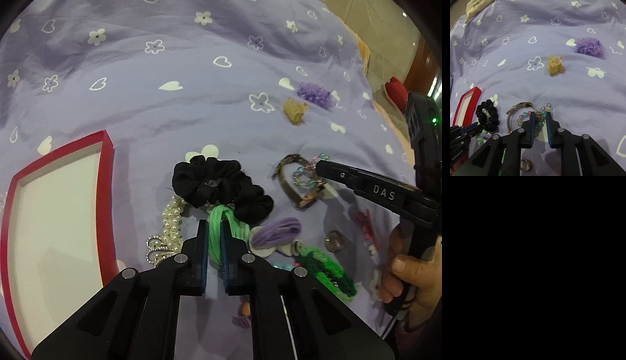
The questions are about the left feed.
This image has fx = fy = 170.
> If I drew a straight line from the black scrunchie near [216, 186] to the spot at [141, 228], how long would it be, in centimetres? No need to be exact.
Around 8 centimetres, point to point.
> depth from camera for the black scrunchie near [216, 186]
Answer in centimetres. No need to be exact.
Depth: 14 centimetres.
> Relative to the camera, is the spot at [104, 273] nearer than the spot at [141, 228]?
yes
> I'd like the distance from the camera to the spot at [148, 113]. Answer in centimetres. No need to be exact.
Close to 20 centimetres.
> I need to know: is the spot at [225, 135] nearer the camera than the spot at [319, 247] is?
no
> Find which of the spot at [333, 88] and the spot at [287, 136] lies farther from the camera.
The spot at [333, 88] is more distant.
> Distance of the spot at [104, 273] relative to the spot at [319, 247], in centimetres? No need to be exact.
approx 19 centimetres
